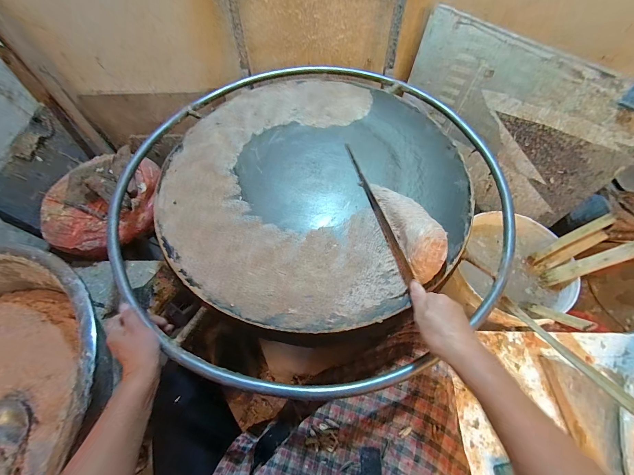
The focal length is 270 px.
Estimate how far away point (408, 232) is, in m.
0.43
